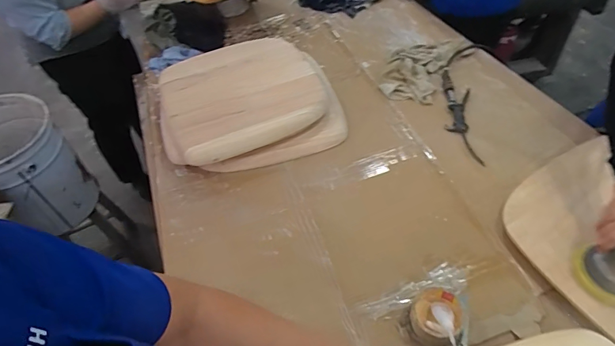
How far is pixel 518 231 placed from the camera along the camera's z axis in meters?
0.754

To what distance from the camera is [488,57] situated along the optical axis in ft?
3.834

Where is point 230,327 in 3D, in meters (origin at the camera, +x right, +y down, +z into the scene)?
(-0.079, 0.159, 0.409)

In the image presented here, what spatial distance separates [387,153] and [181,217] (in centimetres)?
50.3

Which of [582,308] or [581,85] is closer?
[582,308]

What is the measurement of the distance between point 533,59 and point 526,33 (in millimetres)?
245

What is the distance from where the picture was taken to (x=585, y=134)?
2.985 feet

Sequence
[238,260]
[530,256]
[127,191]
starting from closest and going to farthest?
1. [530,256]
2. [238,260]
3. [127,191]

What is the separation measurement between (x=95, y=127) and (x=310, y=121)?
4.287ft

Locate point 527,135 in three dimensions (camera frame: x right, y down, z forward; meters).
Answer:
(0.523, -0.090, 0.943)

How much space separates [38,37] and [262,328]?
134.6cm

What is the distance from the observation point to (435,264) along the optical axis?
753 millimetres

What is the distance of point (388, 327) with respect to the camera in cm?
68.8

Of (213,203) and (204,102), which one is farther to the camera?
(204,102)

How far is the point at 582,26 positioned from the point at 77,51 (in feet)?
8.560

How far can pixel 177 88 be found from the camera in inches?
43.57

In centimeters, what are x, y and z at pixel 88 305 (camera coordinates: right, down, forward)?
(-14.8, 9.0, 26.8)

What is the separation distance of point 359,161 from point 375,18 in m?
0.694

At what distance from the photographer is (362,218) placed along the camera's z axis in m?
0.825

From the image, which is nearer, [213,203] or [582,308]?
[582,308]

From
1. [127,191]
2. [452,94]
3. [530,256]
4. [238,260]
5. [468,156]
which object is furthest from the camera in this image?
[127,191]

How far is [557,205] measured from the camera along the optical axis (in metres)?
0.775

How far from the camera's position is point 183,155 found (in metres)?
0.948
